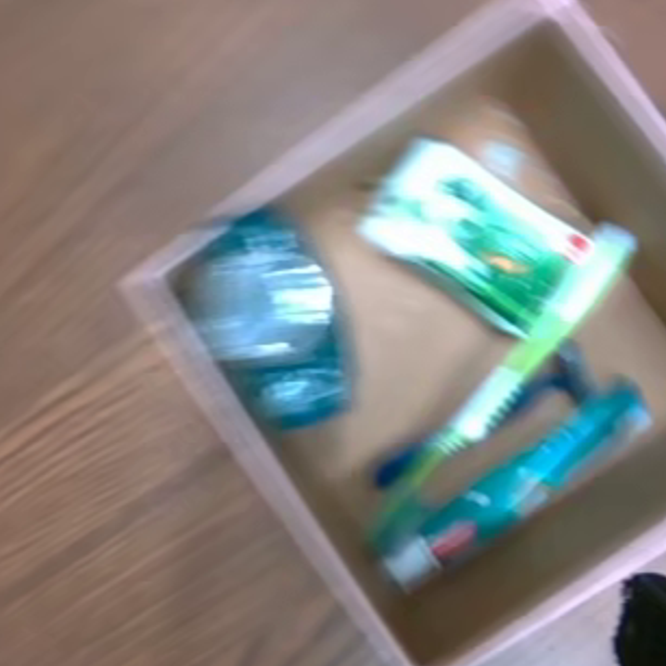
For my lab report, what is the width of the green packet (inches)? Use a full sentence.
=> The estimated width of the green packet is 2.1 in.
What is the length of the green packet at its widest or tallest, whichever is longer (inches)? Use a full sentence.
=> From one end to the other, the green packet is roughly 3.7 in.
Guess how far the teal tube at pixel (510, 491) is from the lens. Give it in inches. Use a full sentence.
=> From where the picture was taken, the teal tube at pixel (510, 491) is about 12.9 in away.
